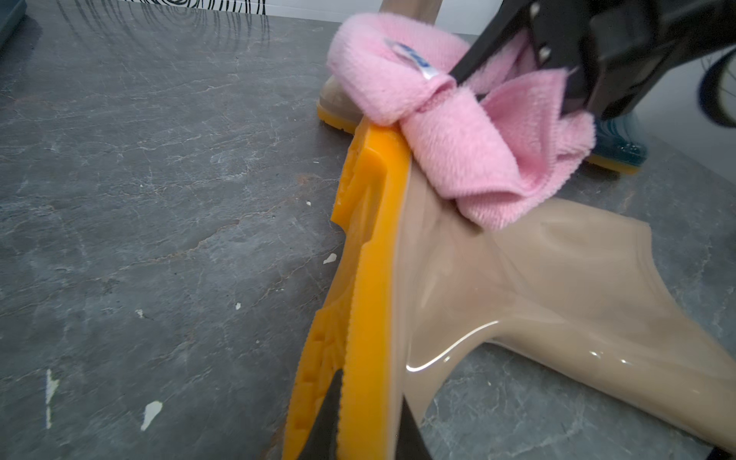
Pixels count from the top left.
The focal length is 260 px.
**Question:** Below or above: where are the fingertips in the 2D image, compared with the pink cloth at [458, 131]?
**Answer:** below

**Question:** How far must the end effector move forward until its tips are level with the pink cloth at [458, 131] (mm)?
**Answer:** 76

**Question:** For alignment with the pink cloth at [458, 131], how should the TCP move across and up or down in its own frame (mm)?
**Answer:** right 47, then up 72

